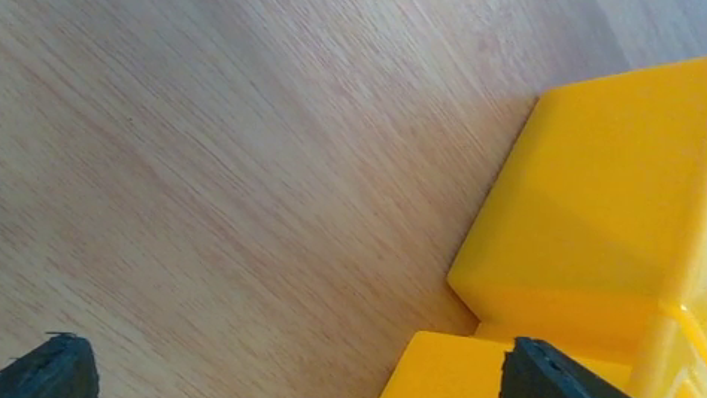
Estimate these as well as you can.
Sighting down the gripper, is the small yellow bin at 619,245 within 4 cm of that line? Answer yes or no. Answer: No
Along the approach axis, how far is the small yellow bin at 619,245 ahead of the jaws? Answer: 0.059 m forward.
